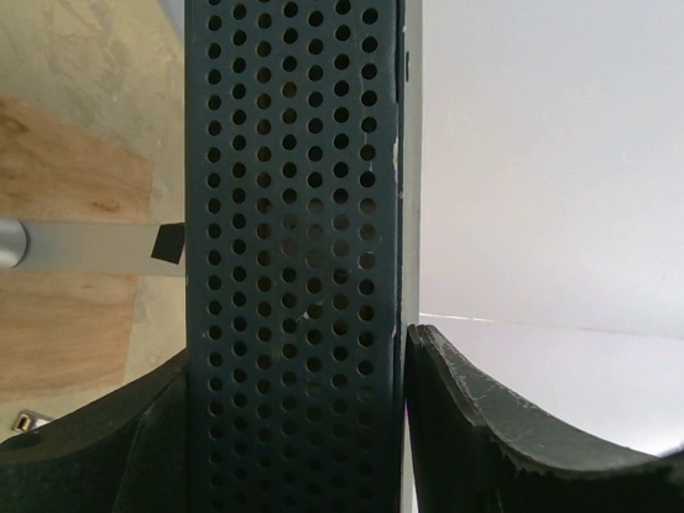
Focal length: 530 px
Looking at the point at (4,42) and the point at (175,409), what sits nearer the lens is the point at (175,409).
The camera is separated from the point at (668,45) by 51 cm.
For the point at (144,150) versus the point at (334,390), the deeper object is the point at (144,150).
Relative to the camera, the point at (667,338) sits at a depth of 102 cm.
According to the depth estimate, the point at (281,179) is 10 cm from the camera.
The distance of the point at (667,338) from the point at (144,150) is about 100 cm.
